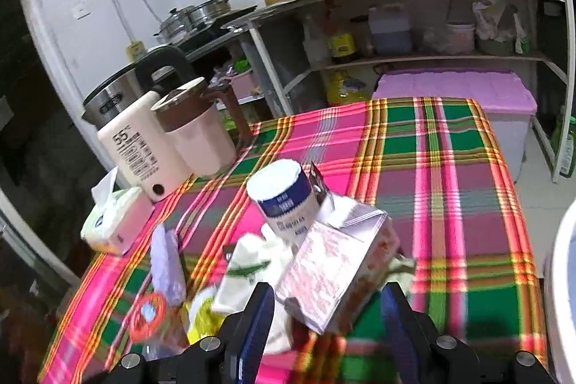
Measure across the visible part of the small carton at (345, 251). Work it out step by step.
Physical span: about 7.0 cm
Edge pixels: (306, 324), (371, 206)
Span in the image = sqrt((371 - 306)^2 + (324 - 206)^2) = 135 px
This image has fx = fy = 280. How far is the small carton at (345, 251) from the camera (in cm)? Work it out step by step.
Distance = focal length * physical span / span in the image = 280 * 7.0 / 135 = 14.5 cm
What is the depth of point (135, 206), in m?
0.345
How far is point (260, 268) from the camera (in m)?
0.185
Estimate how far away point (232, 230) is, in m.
0.281
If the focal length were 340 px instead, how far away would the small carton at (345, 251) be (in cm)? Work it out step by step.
Distance = focal length * physical span / span in the image = 340 * 7.0 / 135 = 17.6 cm
